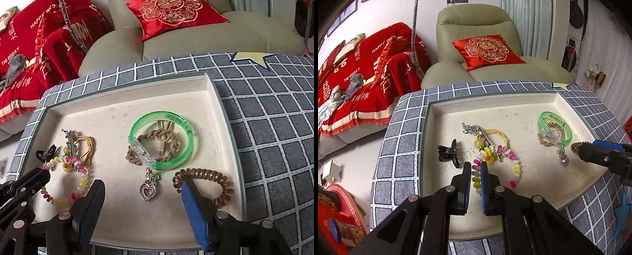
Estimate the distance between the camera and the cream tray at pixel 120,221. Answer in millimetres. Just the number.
152
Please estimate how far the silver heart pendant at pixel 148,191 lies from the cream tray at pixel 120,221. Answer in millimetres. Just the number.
46
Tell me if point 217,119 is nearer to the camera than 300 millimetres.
yes
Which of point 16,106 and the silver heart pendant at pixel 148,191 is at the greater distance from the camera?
point 16,106
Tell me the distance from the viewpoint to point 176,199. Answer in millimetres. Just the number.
157
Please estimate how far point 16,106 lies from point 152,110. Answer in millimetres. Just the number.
1046
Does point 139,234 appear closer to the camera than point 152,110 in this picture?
yes
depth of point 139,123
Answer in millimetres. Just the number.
198
